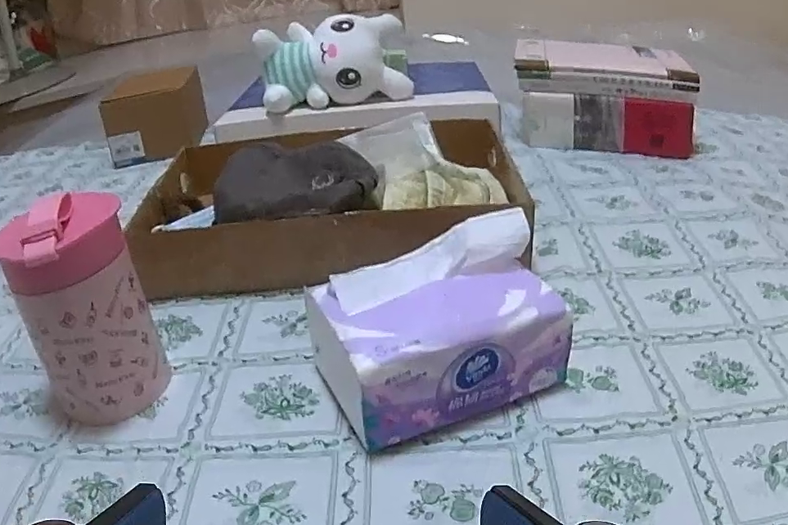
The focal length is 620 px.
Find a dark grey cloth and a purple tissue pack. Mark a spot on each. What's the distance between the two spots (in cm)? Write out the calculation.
Dark grey cloth: at (293, 180), depth ≈ 50.2 cm
Purple tissue pack: at (440, 347), depth ≈ 31.1 cm
Difference across the image ≈ 16.5 cm
Depth difference = 50.2 − 31.1 = 19.1 cm
Total distance = √(difference across the image² + depth difference²) = √(16.5² + 19.1²) = 25.2 cm
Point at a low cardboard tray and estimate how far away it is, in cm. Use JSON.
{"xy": [309, 258], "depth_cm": 47.1}
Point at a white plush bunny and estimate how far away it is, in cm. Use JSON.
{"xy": [338, 61], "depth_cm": 67.0}
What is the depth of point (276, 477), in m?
0.34
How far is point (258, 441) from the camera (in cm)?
35.8
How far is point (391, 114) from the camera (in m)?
0.69
